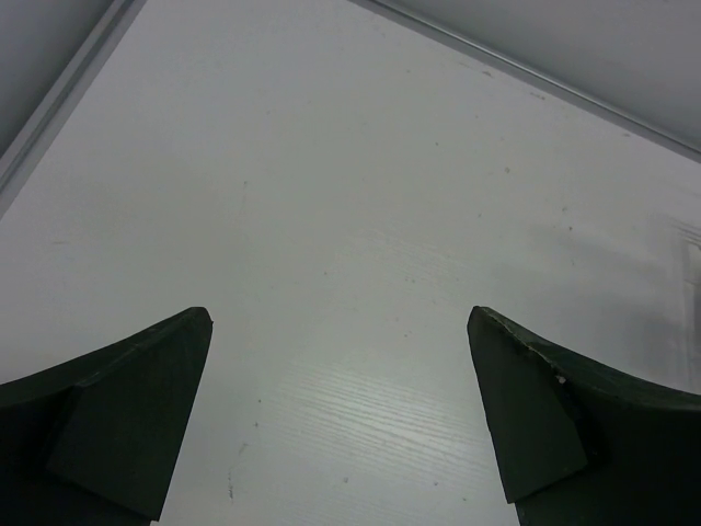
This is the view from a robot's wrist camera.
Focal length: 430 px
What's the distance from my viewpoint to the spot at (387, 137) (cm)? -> 48.6 cm
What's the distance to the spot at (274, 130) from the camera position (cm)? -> 45.1 cm
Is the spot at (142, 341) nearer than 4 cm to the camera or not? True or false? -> false
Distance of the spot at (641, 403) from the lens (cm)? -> 6.4 cm
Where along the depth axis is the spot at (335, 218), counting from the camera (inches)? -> 17.2 in
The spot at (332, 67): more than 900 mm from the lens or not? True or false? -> false
